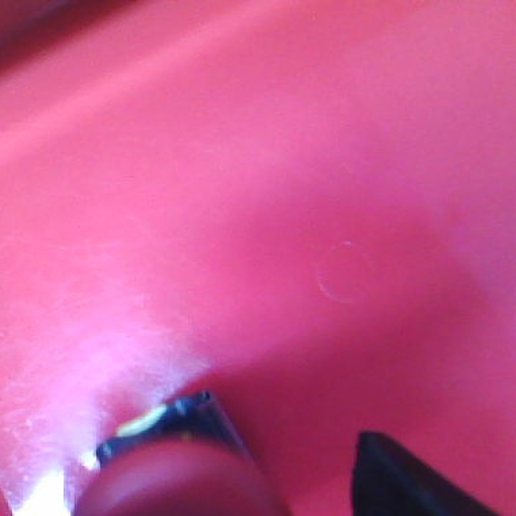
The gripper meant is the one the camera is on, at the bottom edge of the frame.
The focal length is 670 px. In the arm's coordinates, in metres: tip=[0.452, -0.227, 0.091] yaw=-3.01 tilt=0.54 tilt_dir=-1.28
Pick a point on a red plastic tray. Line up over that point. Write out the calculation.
Red plastic tray: pixel (26, 222)
Spot straight below the gripper: (179, 492)
Offset right in the picture ≈ -0.048 m
Offset up in the picture ≈ 0.070 m
Picture right, in the arm's axes = (cos(yaw), sin(yaw)) = (cos(-3.01), sin(-3.01)) = (-0.991, -0.131)
Picture up, in the arm's axes = (-sin(yaw), cos(yaw)) = (0.131, -0.991)
Move = offset right × picture right + offset up × picture up = -0.048 × (-0.991, -0.131) + 0.070 × (0.131, -0.991) = (0.057, -0.063) m
Goal = tip + move = (0.452, -0.227) + (0.057, -0.063) = (0.509, -0.290) m
Length of the move = √(0.057² + (-0.063)²) = 0.085 m
Lined up before moving (within 0.02 m)? 0.085 ≥ 0.02, so no
